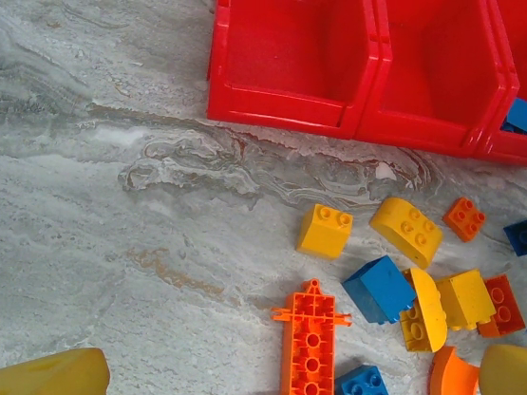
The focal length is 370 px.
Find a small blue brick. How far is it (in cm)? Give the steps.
Position in the image: (378, 289)
Endpoints: (359, 309), (403, 276)
Span in the image = sqrt((403 - 359)**2 + (309 - 276)**2) = 55 px
Actual span ~ 4.2 cm
Distance from the camera = focal length * actual span / span in the image = 370 * 4.2 / 55 = 28.3 cm
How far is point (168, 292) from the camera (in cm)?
25.8
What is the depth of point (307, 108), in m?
0.29
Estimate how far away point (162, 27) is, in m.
0.32
